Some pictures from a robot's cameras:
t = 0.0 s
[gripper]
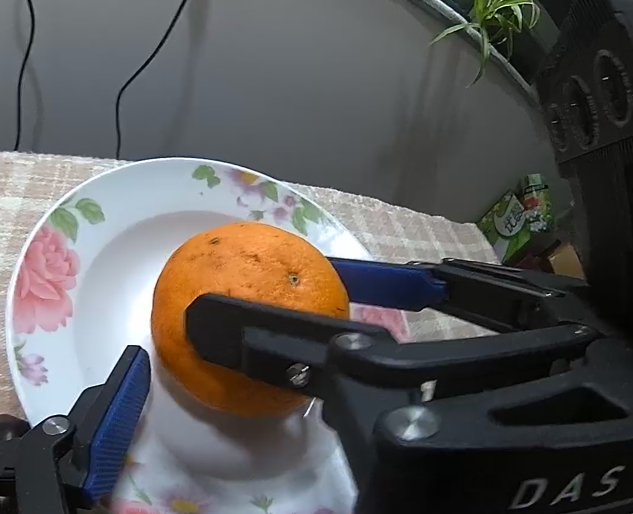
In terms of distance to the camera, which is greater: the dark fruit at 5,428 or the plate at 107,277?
The plate
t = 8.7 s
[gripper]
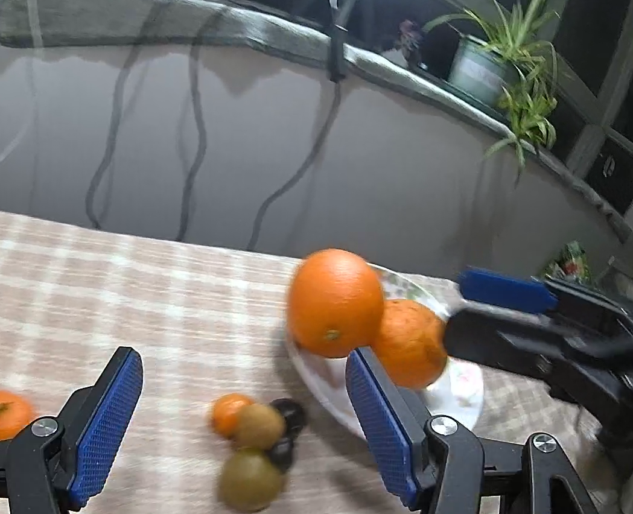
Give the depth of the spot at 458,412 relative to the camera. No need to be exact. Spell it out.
Ten inches
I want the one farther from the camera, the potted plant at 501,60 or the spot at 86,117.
The potted plant at 501,60
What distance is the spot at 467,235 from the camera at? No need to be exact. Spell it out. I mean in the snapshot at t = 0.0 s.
Sixteen inches
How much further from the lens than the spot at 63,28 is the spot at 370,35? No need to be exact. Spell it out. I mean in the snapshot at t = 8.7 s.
Eight inches
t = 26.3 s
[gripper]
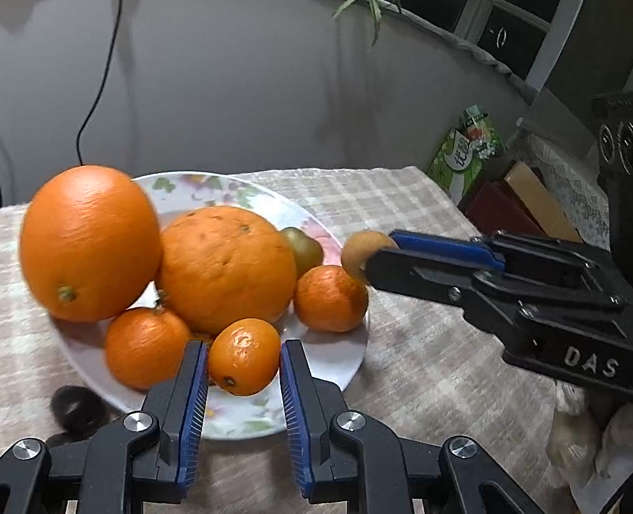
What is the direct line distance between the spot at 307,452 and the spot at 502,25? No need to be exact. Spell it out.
Eighty-nine inches
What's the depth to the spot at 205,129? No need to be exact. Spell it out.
Eighteen inches
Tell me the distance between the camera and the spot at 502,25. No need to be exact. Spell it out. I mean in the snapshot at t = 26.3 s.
Sixty-two inches
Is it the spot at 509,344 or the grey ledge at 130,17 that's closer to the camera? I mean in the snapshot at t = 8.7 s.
The spot at 509,344
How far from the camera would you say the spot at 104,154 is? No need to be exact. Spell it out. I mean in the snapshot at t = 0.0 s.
Fifteen inches
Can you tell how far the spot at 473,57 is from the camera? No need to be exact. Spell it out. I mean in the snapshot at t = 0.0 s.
Seventeen inches
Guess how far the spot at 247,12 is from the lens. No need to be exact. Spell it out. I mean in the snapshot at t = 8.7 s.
Fourteen inches
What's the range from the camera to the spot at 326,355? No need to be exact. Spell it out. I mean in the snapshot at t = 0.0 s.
Three inches
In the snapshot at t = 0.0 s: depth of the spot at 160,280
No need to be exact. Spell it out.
Four inches
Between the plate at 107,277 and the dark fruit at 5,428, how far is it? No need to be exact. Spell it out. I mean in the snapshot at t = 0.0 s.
Three inches
